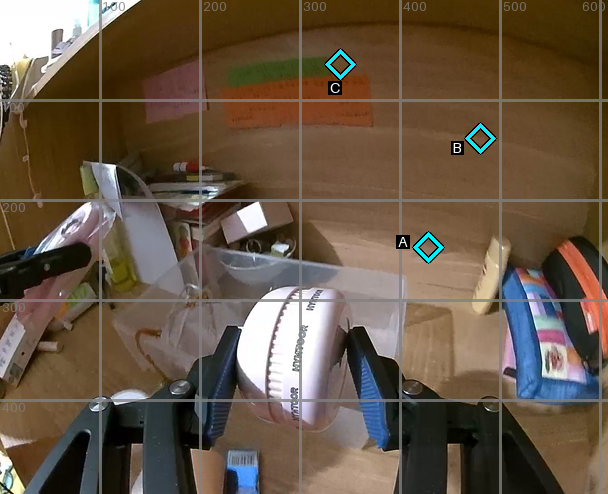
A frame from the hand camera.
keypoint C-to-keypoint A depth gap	68 mm.
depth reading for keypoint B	261 mm.
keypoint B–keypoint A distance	161 mm.
